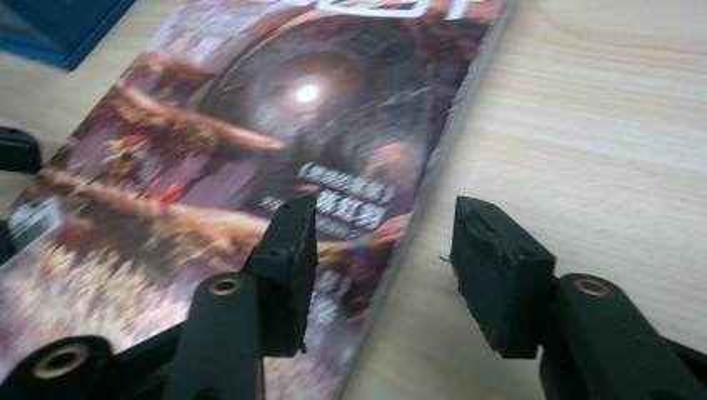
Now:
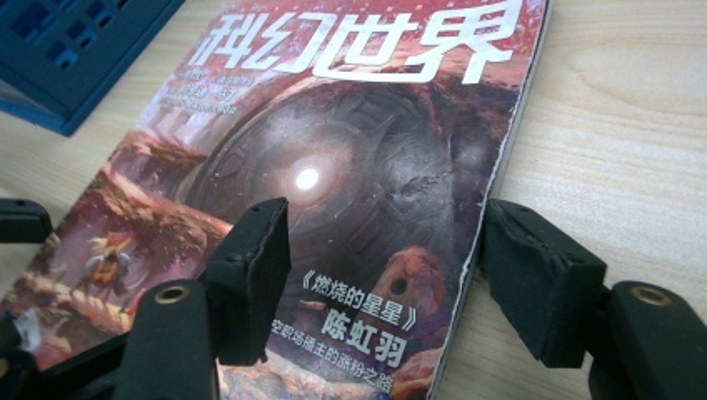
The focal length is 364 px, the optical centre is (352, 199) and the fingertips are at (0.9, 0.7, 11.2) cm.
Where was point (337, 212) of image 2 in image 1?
[333, 118]
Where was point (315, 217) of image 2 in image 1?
[313, 122]
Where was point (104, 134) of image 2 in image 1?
[106, 68]
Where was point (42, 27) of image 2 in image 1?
out of view
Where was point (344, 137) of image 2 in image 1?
[342, 60]
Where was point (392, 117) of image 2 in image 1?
[385, 45]
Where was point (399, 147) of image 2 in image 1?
[389, 68]
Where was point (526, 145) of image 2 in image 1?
[495, 71]
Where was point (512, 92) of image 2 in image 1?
[487, 25]
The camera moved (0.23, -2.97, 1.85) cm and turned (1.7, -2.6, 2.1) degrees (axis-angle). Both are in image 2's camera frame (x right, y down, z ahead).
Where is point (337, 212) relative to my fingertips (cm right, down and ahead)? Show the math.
Same point in image 1: (333, 118)
Lens distortion: small
Corrected for the turn = (333, 118) rotated by (-1.7, 2.6, -2.1) degrees = (347, 130)
Disparity in y = 130 - 212 = -82 px
Pixels from centre = 130 - 199 = -69 px
Depth = (focal length × move down - pixels from centre × move ahead) / disparity = (364 × (-2.97) - (-69) × 1.85) / (-82) = (-1081.08 - (-127.65)) / (-82) = -953.43 / (-82) = 11.6 cm
Right of the camera = (x - centre x) × depth / focal length = (337 - 352) × 11.6 / 364 = -0.5 cm
Down from the camera = (y - centre y) × depth / focal length = (212 - 199) × 11.6 / 364 = 0.4 cm
From the fingertips = (right, down, depth) - fingertips = (-0.5, 0.4, 11.6) - (0.9, 0.7, 11.2) = (-1.4, -0.3, 0.4) cm
Between the fingers? yes
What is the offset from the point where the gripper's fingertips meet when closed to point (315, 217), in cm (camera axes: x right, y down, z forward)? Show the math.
Same point in image 1: (313, 122)
Lens distortion: small
Corrected for the turn = (313, 122) rotated by (-1.7, 2.6, -2.1) degrees = (327, 135)
Disparity in y = 135 - 217 = -82 px
Pixels from centre = 135 - 199 = -64 px
Depth = (focal length × move down - pixels from centre × move ahead) / disparity = (364 × (-2.97) - (-64) × 1.85) / (-82) = (-1081.08 - (-118.4)) / (-82) = -962.68 / (-82) = 11.7 cm
Right of the camera = (x - centre x) × depth / focal length = (315 - 352) × 11.7 / 364 = -1.2 cm
Down from the camera = (y - centre y) × depth / focal length = (217 - 199) × 11.7 / 364 = 0.6 cm
From the fingertips = (right, down, depth) - fingertips = (-1.2, 0.6, 11.7) - (0.9, 0.7, 11.2) = (-2.1, -0.1, 0.5) cm
Between the fingers? maybe
